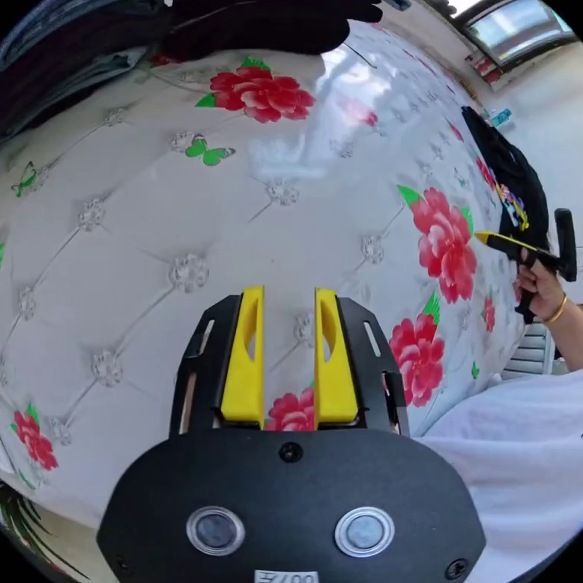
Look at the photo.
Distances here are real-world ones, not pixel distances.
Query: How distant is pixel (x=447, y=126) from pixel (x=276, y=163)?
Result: About 0.758 m.
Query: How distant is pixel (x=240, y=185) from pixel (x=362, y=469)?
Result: About 0.265 m.
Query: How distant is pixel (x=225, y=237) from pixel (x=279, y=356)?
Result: About 0.143 m.
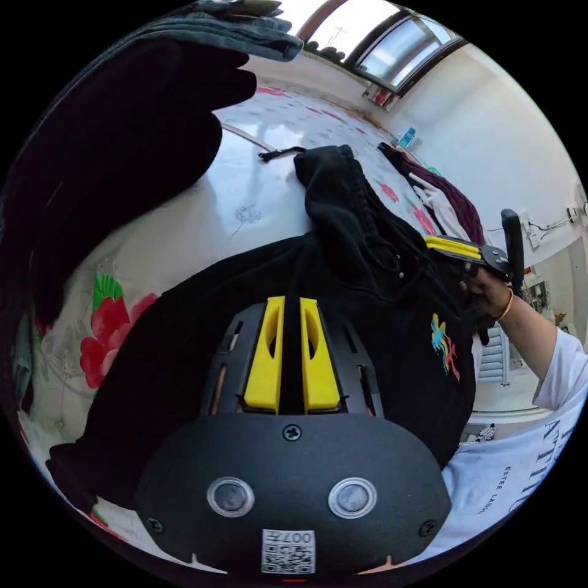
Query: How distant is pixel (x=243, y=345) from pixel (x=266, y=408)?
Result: About 0.034 m.
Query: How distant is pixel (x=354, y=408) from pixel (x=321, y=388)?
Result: About 0.016 m.
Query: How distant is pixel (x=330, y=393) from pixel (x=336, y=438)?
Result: About 0.022 m.
